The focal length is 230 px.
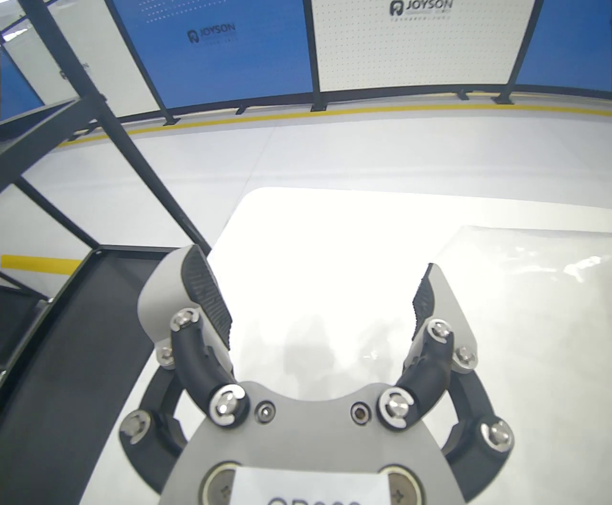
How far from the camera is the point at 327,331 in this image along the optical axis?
0.647 feet

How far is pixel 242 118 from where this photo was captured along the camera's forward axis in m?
1.935

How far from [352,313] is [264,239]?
135mm

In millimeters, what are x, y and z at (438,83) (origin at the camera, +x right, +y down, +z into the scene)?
(970, -1305, 1687)

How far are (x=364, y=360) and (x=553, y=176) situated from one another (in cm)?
164.9

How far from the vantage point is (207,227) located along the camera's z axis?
1181mm

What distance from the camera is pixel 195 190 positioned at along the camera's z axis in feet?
4.564

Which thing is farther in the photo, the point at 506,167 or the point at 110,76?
the point at 110,76

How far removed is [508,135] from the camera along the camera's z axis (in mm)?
1390

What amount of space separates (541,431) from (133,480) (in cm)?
28.8

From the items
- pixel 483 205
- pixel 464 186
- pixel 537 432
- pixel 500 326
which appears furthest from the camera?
pixel 464 186

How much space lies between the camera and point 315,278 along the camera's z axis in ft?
0.757

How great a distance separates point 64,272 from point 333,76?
7.099 ft

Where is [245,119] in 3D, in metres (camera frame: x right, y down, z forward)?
(-0.576, -1.132, 1.917)

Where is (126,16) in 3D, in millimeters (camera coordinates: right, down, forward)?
(-1336, -1684, 1439)

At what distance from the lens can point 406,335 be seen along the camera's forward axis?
0.187 meters

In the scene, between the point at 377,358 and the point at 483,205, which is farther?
the point at 483,205

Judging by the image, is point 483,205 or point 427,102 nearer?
point 483,205

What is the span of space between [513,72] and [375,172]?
1455 mm

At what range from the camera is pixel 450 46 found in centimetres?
148.4

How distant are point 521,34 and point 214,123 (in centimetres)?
239.9

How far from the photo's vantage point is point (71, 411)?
381mm

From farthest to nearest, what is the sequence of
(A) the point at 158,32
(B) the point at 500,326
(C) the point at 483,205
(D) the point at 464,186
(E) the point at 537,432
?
(A) the point at 158,32 → (D) the point at 464,186 → (C) the point at 483,205 → (B) the point at 500,326 → (E) the point at 537,432
